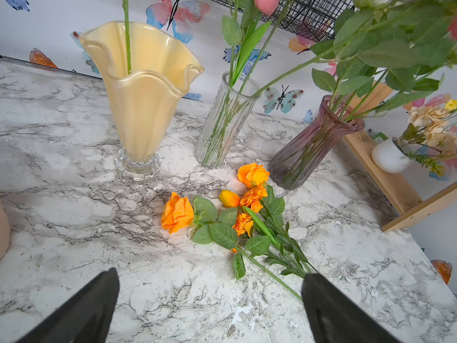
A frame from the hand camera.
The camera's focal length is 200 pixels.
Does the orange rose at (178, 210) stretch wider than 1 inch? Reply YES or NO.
YES
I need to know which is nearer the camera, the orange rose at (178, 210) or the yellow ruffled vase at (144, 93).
The yellow ruffled vase is in front.
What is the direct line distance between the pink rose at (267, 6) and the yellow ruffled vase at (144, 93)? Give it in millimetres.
Somewhere around 223 millimetres.
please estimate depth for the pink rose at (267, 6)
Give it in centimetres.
Depth: 29.5 centimetres.
